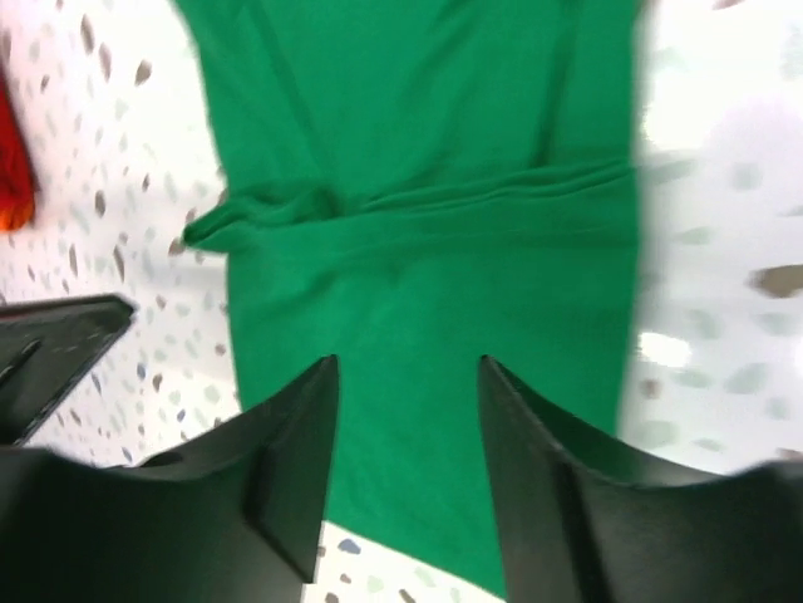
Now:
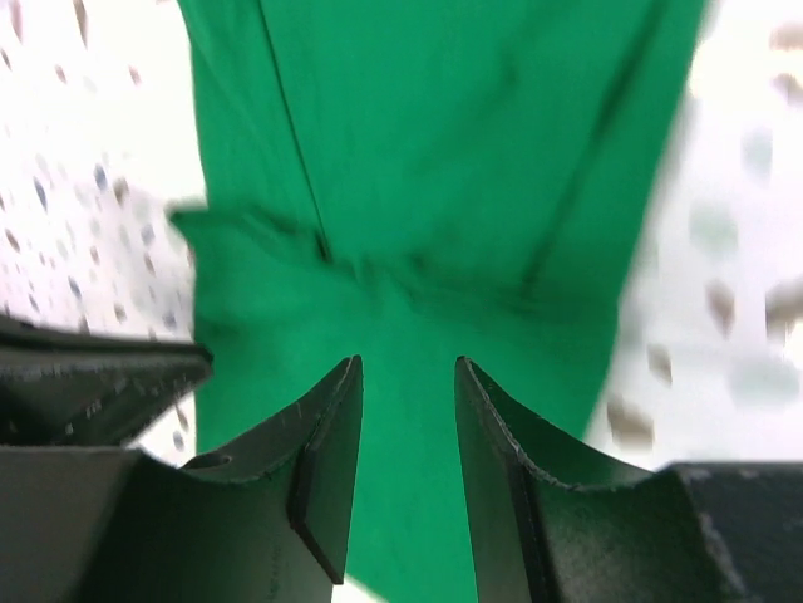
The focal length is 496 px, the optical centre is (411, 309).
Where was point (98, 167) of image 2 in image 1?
[139, 364]
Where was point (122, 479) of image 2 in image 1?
on the gripper
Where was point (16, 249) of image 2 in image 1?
[79, 423]
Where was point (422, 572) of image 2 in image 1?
out of view
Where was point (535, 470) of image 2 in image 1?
on the gripper
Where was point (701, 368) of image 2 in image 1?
hidden
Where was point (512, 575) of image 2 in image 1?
on the gripper
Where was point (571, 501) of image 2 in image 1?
on the gripper
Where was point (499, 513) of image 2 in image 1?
on the gripper
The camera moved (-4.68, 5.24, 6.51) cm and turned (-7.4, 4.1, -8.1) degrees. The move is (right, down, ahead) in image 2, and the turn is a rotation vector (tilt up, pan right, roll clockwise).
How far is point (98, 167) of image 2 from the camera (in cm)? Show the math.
Match in image 1: (139, 364)
Lens distortion: small
With the camera's turn undone = (139, 364) rotated by (7.4, -4.1, 8.1) degrees = (91, 258)
Disparity in y = 258 - 167 = 91 px
Pixels from centre = 258 - 309 = -51 px
Depth = (focal length * move down - pixels from centre * move ahead) / disparity = (496 * 5.24 - (-51) * 6.51) / 91 = (2599.04 - (-332.01)) / 91 = 2931.05 / 91 = 32.2 cm
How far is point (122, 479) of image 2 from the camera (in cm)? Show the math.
Match in image 1: it moves with the camera, so can't triangulate
Estimated depth: about 3.3 cm
